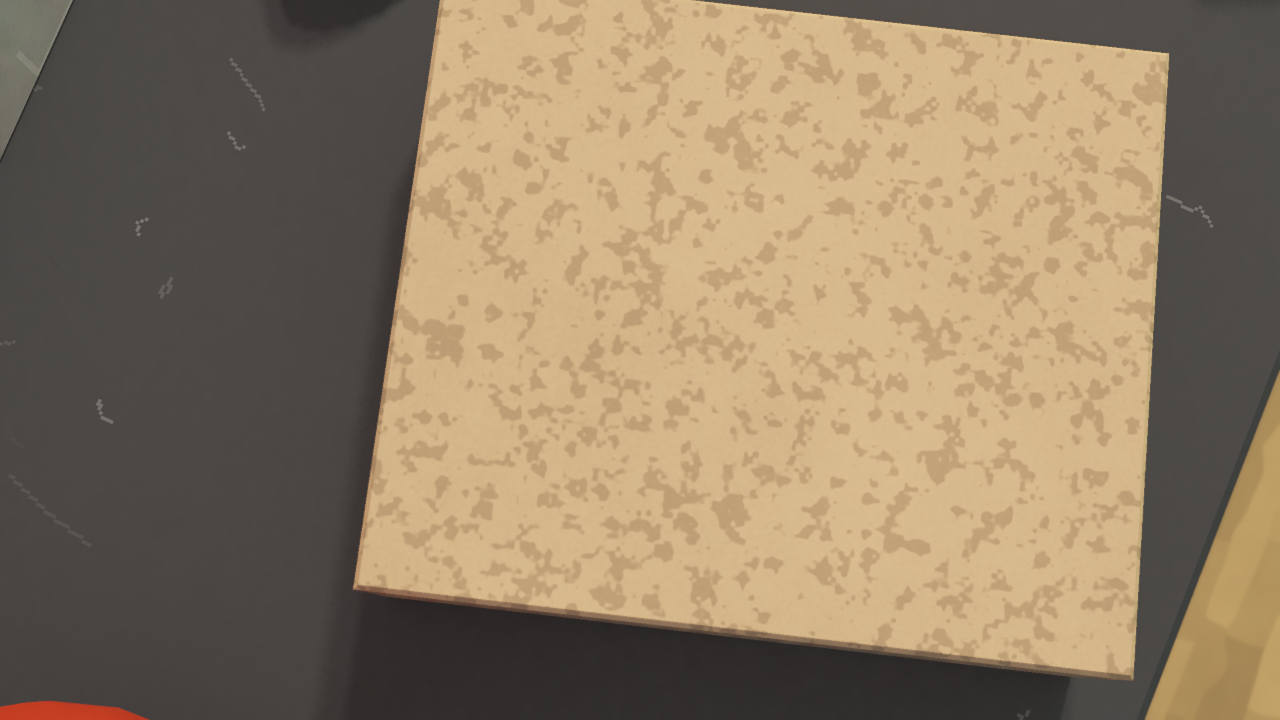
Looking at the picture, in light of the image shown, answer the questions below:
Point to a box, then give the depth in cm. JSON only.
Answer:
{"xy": [776, 331], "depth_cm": 25.5}

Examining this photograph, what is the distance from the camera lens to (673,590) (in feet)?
0.811

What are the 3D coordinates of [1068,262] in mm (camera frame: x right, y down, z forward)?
(70, -16, 257)

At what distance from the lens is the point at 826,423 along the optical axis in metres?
0.252

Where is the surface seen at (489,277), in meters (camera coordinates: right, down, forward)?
(-0.025, -0.013, 0.256)

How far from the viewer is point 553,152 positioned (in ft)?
0.853

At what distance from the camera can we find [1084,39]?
30.2cm

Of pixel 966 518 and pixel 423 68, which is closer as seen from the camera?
pixel 966 518

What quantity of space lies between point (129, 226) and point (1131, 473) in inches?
7.26

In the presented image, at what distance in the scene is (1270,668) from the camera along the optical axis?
1180 millimetres

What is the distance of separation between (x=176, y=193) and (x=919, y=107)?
13.8 centimetres

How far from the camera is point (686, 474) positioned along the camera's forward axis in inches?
9.86

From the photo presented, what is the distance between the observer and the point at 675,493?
25.0 centimetres

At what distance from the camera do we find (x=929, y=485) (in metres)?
0.250

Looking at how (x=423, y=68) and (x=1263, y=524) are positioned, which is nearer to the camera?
(x=423, y=68)

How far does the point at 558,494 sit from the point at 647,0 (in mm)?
85

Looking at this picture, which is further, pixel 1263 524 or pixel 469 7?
pixel 1263 524
